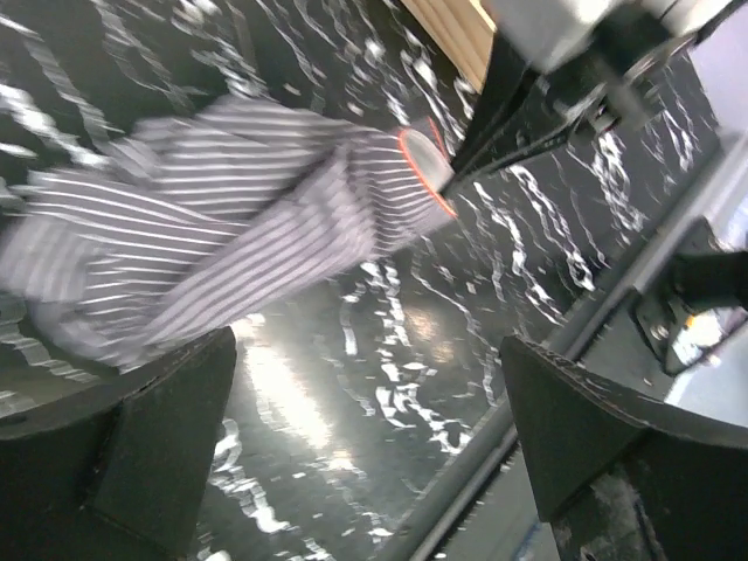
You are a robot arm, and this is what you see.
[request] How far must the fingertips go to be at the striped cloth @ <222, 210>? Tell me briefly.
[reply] The Euclidean distance from the gripper fingertips to the striped cloth @ <222, 210> is 157 mm.
